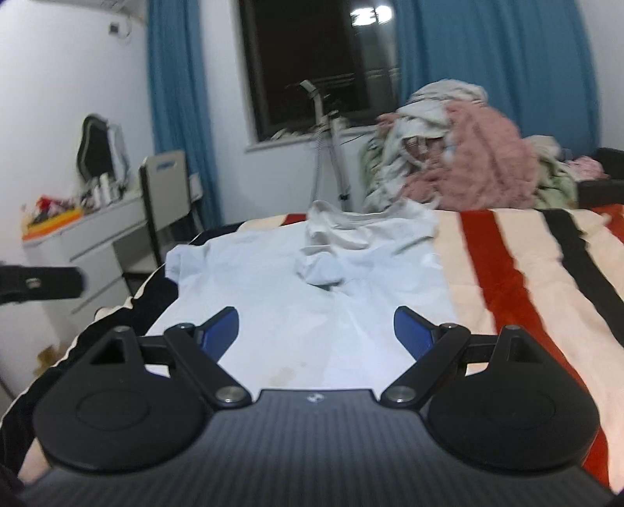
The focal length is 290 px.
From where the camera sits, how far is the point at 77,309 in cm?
84.3

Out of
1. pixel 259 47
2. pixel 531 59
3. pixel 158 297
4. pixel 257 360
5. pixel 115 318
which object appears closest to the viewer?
pixel 257 360

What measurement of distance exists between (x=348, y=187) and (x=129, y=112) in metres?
1.533

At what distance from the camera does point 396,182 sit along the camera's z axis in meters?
1.224

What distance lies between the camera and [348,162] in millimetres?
1575

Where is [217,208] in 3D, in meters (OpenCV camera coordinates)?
(-0.700, -0.238, 1.945)

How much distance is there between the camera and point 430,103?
1.123m

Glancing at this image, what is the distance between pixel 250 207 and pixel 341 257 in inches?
61.31

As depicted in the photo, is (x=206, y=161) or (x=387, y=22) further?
(x=206, y=161)

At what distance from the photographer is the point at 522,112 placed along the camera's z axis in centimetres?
126.8

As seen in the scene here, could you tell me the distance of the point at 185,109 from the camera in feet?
5.430

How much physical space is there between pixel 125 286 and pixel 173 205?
46.8 cm

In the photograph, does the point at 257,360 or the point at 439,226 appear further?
the point at 439,226

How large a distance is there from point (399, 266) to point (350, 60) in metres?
1.656

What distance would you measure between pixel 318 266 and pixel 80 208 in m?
1.279

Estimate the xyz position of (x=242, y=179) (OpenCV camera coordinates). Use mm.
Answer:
(-504, -427, 1889)

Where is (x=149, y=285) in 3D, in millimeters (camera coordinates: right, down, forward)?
(-303, 77, 458)

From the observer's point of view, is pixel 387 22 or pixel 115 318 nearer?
pixel 115 318

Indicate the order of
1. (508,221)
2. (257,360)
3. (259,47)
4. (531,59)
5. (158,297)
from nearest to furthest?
(257,360) → (158,297) → (508,221) → (531,59) → (259,47)

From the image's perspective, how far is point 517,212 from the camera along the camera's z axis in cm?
54.5

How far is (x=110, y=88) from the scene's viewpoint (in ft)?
4.211

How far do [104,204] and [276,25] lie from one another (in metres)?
1.555

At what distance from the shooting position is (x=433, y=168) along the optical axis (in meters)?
1.128
